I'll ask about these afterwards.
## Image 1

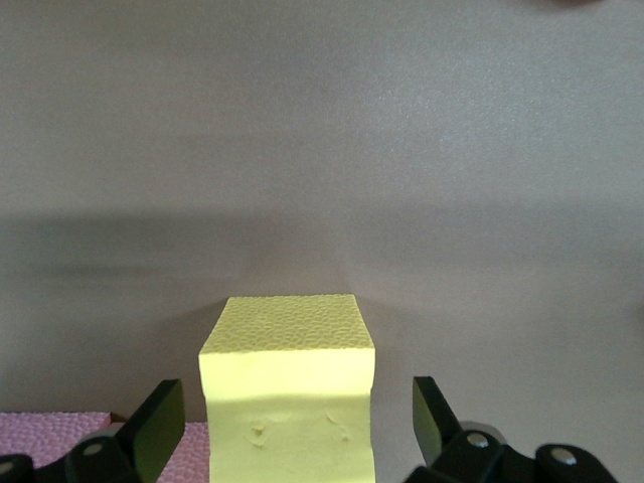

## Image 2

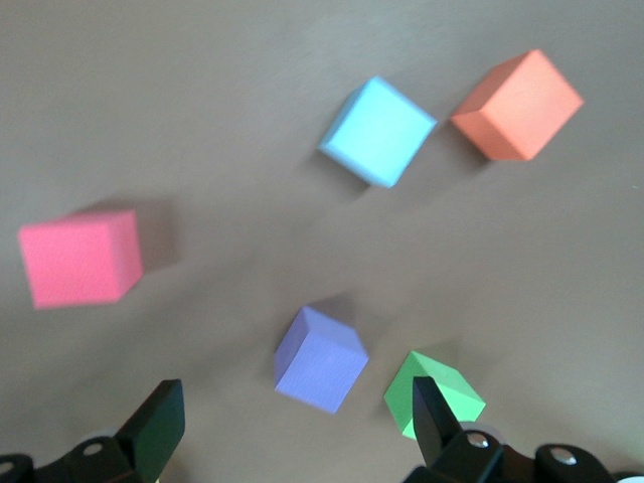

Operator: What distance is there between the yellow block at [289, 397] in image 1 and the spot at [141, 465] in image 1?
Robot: Roughly 0.047 meters in a straight line.
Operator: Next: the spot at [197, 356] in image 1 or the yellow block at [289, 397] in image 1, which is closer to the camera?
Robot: Should be the yellow block at [289, 397] in image 1.
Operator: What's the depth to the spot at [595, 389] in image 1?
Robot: Looks like 0.205 meters.
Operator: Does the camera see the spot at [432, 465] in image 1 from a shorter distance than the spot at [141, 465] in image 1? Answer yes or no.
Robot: Yes
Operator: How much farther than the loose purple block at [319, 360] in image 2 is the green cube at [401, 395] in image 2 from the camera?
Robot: Around 0.057 meters, I think.
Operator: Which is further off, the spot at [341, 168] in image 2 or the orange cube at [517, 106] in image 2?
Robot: The spot at [341, 168] in image 2.
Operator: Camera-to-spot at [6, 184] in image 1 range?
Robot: Close to 0.172 meters.
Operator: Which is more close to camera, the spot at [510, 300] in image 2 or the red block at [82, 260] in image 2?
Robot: The red block at [82, 260] in image 2 is closer to the camera.
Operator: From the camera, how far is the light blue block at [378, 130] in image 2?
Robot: Looks like 0.294 meters.
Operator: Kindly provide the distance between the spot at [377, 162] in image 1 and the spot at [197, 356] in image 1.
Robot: My estimate is 0.126 meters.
